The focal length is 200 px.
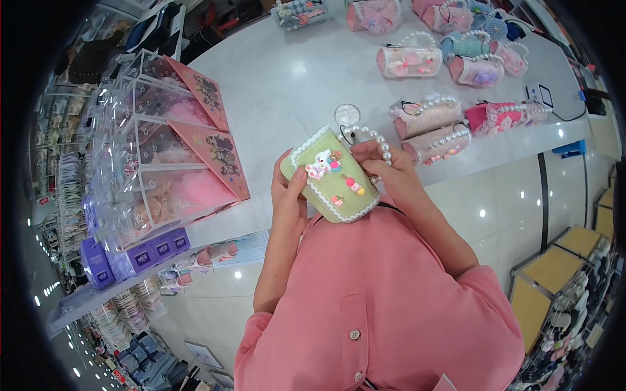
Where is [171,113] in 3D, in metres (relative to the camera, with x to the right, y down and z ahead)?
(-0.323, -0.202, 0.292)

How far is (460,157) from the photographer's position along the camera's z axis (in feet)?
1.42

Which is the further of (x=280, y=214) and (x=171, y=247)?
(x=171, y=247)

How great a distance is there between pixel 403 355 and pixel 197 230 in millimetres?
674

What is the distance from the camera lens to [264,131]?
19.11 inches

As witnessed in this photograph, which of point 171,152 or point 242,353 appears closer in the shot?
point 242,353

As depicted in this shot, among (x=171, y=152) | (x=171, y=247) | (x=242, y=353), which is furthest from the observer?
(x=171, y=247)

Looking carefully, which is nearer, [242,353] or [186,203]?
[242,353]

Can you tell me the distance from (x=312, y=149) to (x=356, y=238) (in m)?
0.15

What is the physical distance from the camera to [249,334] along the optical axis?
0.25 meters

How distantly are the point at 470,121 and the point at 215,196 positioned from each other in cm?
65.2

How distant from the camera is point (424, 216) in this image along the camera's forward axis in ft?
0.94

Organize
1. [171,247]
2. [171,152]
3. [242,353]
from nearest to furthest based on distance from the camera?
[242,353]
[171,152]
[171,247]

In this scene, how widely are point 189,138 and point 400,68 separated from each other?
0.47 m

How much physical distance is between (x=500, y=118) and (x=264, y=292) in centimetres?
64.4

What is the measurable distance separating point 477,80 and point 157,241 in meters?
1.00

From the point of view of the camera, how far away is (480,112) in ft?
1.07

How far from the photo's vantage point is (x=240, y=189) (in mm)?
472

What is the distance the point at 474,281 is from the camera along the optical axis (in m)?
0.24

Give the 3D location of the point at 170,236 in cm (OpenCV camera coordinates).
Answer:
(-49.0, 8.6, 49.0)

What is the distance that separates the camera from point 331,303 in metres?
0.21

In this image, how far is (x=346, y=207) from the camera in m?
0.32

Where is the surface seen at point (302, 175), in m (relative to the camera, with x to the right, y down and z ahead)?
(-0.032, -0.048, 0.287)
